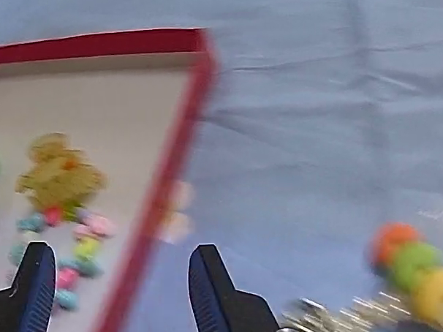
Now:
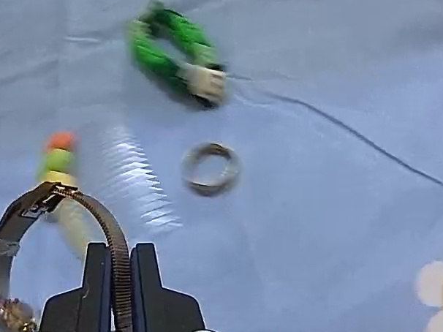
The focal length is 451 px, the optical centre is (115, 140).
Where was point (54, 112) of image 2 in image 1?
[381, 186]
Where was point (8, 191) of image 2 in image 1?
[326, 295]
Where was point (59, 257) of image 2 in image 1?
out of view
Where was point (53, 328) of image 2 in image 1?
on the gripper
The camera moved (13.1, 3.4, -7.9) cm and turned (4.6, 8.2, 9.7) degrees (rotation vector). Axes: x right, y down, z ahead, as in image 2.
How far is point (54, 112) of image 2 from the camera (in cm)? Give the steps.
Same point in image 1: (381, 186)
Lens distortion: too large to triangulate
Depth ≈ 26.8 cm
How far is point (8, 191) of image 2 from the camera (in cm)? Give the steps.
Same point in image 1: (326, 295)
Lens distortion: too large to triangulate
Depth ≈ 24.5 cm
